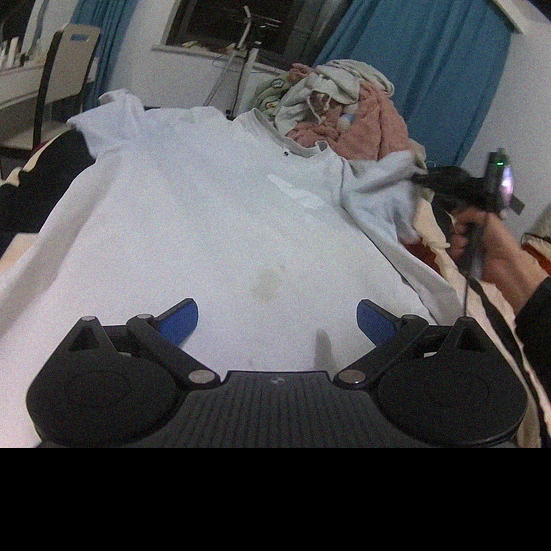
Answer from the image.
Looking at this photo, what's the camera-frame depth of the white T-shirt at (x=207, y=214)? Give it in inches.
Close to 10.1 inches.
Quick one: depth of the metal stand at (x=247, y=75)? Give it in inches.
Depth: 42.4 inches.
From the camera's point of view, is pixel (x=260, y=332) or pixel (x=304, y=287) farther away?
Pixel (x=304, y=287) is farther.
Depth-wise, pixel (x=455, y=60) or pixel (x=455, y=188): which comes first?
It looks like pixel (x=455, y=188) is nearer.
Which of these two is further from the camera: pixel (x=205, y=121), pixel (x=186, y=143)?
I think pixel (x=205, y=121).
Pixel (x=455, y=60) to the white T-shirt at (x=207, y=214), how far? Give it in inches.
Around 84.7 inches, point to point.
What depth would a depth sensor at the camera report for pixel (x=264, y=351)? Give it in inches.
6.5 inches.
